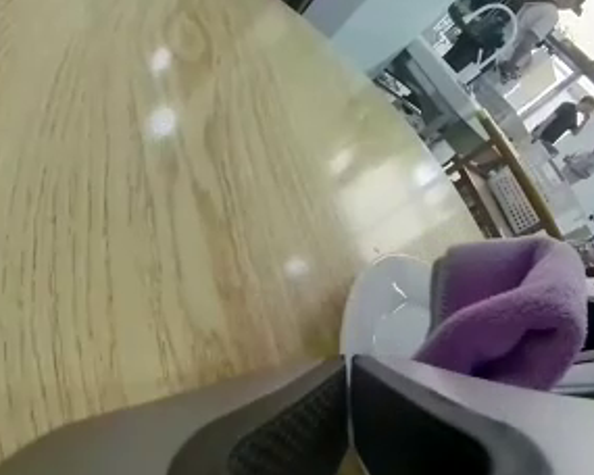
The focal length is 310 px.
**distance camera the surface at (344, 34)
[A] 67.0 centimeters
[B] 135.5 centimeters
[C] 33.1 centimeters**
A

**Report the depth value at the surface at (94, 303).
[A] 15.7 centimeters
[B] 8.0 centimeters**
B

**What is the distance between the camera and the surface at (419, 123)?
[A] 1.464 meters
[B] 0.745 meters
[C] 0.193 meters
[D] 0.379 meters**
B

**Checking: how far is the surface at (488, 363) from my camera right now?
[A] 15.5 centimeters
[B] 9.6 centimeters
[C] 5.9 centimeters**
B

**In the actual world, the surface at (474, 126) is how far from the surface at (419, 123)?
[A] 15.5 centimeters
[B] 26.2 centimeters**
A

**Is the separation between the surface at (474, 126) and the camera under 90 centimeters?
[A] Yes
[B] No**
A

